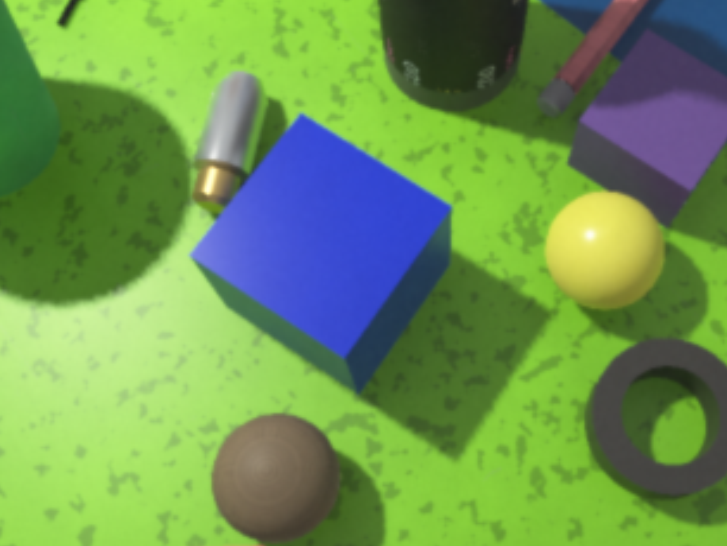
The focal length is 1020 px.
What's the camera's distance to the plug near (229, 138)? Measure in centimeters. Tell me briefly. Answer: That's 36.1 cm.
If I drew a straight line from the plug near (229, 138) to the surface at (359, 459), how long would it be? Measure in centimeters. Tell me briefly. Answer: Approximately 11.9 cm.
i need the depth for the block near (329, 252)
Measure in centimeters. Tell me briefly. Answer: Approximately 30.7 cm.
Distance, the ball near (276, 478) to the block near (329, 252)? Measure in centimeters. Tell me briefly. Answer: I'd say 6.8 cm.
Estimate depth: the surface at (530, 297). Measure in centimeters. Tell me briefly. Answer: The depth is 35.7 cm.
